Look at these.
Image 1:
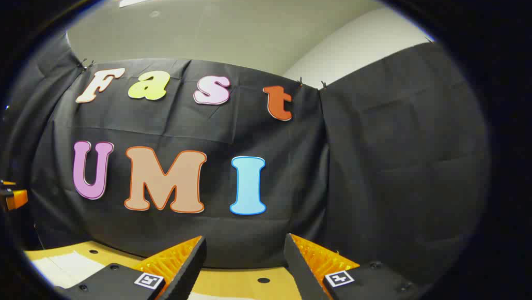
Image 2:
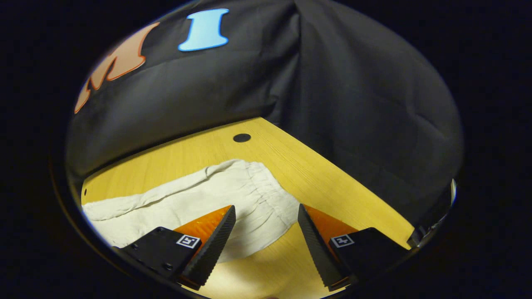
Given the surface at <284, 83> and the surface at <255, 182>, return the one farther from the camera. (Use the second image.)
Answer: the surface at <284, 83>
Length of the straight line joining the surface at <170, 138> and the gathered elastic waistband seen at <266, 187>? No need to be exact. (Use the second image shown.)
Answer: approximately 38cm
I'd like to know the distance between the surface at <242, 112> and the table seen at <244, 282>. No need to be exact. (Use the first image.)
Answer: approximately 87cm
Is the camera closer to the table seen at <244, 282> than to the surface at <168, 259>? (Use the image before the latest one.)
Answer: no
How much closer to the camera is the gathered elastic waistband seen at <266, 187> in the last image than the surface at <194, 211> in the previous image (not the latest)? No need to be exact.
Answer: 33cm
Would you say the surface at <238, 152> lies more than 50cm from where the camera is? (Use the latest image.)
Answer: no
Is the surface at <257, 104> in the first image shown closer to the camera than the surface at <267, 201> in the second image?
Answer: no
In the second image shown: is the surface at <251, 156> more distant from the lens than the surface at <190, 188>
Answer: yes
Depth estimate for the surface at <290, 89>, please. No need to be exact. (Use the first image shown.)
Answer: approximately 99cm
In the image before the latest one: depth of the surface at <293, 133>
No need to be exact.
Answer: approximately 88cm
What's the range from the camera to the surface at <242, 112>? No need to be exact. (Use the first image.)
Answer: approximately 78cm
